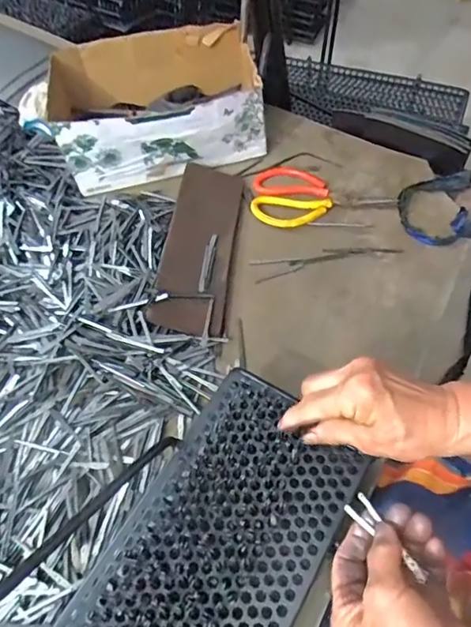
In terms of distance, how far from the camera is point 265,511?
1.268 feet

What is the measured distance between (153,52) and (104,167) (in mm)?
212

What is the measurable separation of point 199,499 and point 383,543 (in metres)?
0.147

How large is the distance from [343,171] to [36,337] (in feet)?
1.519

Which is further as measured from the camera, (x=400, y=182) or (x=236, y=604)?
(x=400, y=182)

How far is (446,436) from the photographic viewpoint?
340mm

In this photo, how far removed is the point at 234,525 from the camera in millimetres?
382

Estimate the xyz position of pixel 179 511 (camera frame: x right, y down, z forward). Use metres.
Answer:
(-0.044, 0.158, 0.389)

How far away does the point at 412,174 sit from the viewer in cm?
69.3

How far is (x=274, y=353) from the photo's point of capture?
0.547 m

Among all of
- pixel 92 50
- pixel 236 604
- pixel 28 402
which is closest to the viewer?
pixel 236 604

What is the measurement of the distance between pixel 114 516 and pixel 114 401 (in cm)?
11.3

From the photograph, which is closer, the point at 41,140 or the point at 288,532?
the point at 288,532

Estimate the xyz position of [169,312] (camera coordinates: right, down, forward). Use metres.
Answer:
(-0.076, -0.001, 0.558)

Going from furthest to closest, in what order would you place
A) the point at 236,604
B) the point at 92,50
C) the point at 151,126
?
the point at 92,50 → the point at 151,126 → the point at 236,604

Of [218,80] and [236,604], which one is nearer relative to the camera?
[236,604]

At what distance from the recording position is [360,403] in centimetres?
34.2

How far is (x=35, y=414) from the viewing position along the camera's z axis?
513 mm

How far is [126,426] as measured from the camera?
499 mm

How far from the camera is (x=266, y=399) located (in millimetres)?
432

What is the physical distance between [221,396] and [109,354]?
159 millimetres

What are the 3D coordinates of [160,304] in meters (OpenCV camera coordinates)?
(-0.086, -0.010, 0.557)

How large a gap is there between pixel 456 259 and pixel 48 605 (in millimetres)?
556
